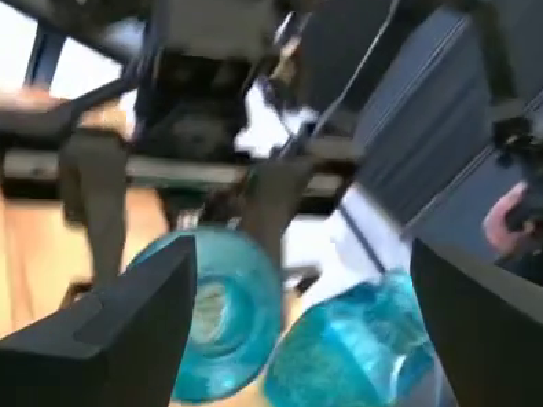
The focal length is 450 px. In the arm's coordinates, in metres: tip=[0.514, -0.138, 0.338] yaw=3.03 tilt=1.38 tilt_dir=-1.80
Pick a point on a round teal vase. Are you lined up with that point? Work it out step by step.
Round teal vase: at (219, 307)
Where the gripper would land, going straight down: (185, 396)
Gap right in the image ≈ 0.002 m
Gap up in the image ≈ 0.025 m
Image right, in the arm's axes = (cos(yaw), sin(yaw)) = (cos(3.03), sin(3.03)) = (-0.994, 0.111)
Image up, in the arm's axes = (-sin(yaw), cos(yaw)) = (-0.111, -0.994)
Move = gap right * image right + gap up * image up = 0.002 * (-0.994, 0.111) + 0.025 * (-0.111, -0.994) = (-0.005, -0.025) m
Target = tip + move = (0.514, -0.138) + (-0.005, -0.025) = (0.509, -0.163) m
Distance to move = sqrt((-0.005)^2 + (-0.025)^2) = 0.025 m
Lined up (within 0.02 m)? 0.025 >= 0.02, so no
